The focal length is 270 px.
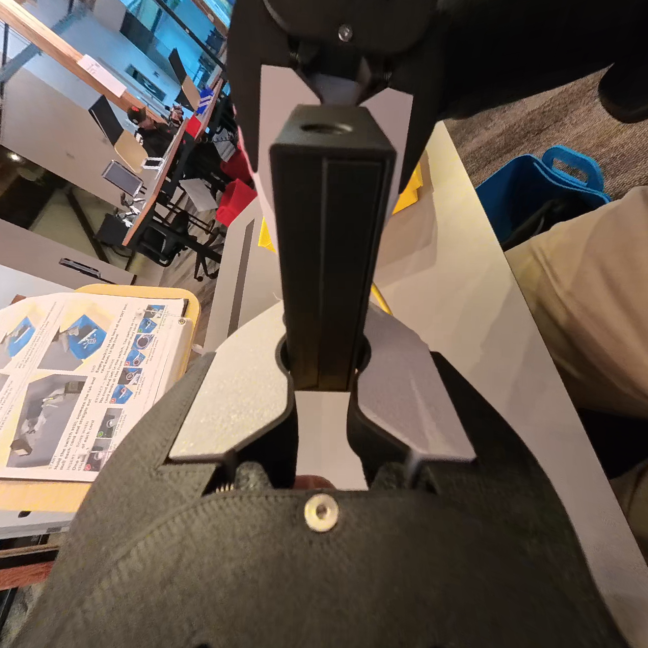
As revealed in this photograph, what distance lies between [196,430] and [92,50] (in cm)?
793.2

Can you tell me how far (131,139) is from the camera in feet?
7.678

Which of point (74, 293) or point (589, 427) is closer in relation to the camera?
point (589, 427)

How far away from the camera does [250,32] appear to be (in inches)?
4.32

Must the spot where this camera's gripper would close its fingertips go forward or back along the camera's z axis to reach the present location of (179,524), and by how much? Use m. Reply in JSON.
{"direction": "back", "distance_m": 0.095}

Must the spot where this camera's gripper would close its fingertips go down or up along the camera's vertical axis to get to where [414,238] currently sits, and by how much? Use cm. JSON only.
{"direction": "up", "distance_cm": 11.6}

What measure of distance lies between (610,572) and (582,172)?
112.2cm

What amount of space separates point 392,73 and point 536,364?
10.25 inches

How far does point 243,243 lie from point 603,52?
823 millimetres

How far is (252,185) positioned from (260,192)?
369.3 centimetres

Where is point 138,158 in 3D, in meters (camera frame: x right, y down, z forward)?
(-1.632, -1.459, 2.396)

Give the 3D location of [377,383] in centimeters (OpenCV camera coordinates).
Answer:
(1.6, 1.8, 8.0)

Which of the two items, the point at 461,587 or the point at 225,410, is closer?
the point at 461,587

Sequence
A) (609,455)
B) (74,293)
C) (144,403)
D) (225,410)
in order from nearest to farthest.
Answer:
(225,410), (609,455), (144,403), (74,293)

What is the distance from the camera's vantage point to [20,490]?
0.352m

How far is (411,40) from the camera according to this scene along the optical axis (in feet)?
0.371

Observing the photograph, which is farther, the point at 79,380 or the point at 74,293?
the point at 74,293

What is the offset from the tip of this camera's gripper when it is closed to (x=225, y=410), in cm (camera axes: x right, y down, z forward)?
(-2.7, 3.3, -7.0)

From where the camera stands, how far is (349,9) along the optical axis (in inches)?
4.27

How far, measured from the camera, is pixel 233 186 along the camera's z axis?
9.749 ft

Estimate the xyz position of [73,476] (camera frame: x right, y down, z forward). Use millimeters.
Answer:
(-332, 202, 361)

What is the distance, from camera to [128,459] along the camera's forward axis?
61mm

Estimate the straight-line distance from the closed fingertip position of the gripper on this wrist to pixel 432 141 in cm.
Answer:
45.7

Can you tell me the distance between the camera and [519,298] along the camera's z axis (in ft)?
0.923

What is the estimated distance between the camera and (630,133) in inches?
33.52

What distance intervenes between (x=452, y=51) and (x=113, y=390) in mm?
555

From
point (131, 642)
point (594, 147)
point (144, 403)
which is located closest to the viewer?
point (131, 642)
